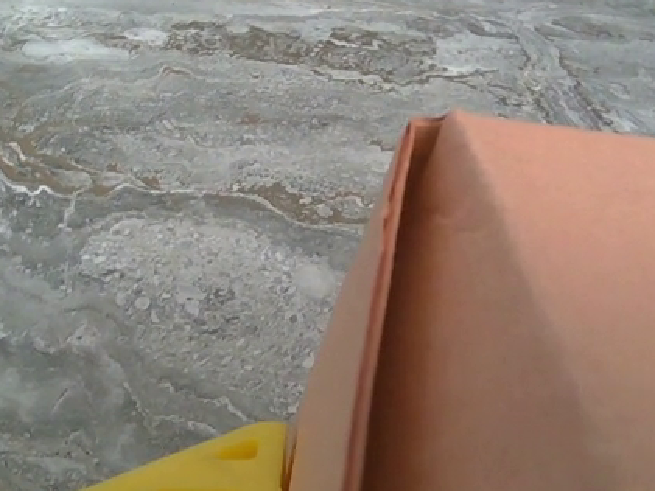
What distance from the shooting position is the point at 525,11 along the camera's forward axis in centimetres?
32.7

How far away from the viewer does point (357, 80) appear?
25.0 centimetres

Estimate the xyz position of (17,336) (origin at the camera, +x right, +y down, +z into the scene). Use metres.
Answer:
(-0.075, 0.022, 0.144)

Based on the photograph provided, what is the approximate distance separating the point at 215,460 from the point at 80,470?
67mm

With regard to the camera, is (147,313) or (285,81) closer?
(147,313)

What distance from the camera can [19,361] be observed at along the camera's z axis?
0.140 m

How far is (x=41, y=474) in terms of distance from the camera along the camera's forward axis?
0.409 feet

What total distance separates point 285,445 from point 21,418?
7.9cm

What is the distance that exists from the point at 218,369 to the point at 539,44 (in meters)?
0.240

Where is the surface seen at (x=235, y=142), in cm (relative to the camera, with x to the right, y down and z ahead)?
(-3.2, -3.6, 20.9)

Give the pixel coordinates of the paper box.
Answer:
(563,350)

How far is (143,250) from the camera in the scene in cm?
16.9

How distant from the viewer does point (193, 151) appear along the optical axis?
0.201m

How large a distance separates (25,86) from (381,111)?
13.1cm

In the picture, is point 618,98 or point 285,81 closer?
point 285,81

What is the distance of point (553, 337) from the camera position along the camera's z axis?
0.039 metres

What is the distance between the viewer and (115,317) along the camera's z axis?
0.153 meters

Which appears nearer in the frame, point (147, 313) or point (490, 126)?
point (490, 126)
